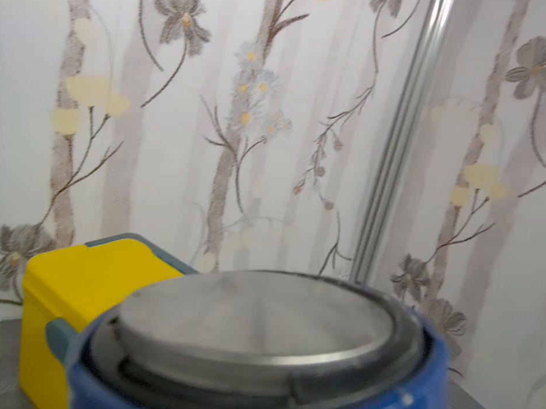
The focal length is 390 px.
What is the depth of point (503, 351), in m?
0.686
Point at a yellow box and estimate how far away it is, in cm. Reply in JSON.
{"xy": [80, 279], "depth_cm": 40.2}
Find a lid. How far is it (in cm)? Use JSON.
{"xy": [242, 344], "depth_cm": 6.4}
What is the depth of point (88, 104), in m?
0.554
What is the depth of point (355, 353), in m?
0.064
